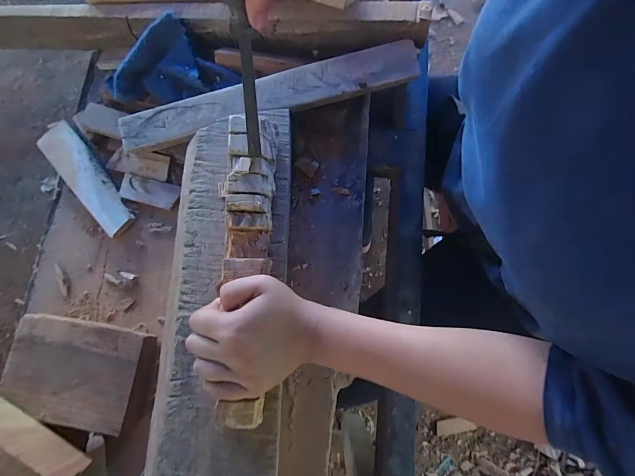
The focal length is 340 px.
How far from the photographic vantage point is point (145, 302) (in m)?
0.43

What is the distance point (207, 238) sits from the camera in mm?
357

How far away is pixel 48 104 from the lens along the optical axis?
4.346 ft

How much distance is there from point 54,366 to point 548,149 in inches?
19.87

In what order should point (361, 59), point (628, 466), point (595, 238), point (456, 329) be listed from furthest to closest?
point (361, 59) → point (456, 329) → point (628, 466) → point (595, 238)

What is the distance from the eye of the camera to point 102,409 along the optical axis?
1.201ft

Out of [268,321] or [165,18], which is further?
[165,18]

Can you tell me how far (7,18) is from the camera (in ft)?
1.60

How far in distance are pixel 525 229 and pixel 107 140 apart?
510mm

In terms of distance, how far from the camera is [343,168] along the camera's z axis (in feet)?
1.52

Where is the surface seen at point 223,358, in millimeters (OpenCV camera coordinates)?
(-77, 99, 275)

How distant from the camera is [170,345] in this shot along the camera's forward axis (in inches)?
13.49

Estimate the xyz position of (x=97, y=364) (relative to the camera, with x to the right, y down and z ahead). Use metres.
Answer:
(-0.249, 0.144, 0.377)

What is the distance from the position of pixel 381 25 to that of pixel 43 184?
4.427ft

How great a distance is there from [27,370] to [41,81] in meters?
1.48

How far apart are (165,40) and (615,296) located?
0.53 meters

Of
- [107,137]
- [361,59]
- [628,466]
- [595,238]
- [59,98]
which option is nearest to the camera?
[595,238]

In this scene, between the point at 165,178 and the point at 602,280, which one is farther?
the point at 165,178

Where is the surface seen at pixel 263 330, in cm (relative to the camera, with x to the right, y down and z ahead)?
(-4.5, 7.8, 28.2)

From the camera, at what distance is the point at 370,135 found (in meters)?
0.48

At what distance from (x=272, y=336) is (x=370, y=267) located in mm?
859

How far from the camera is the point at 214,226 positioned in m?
0.36

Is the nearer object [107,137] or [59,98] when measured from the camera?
[107,137]
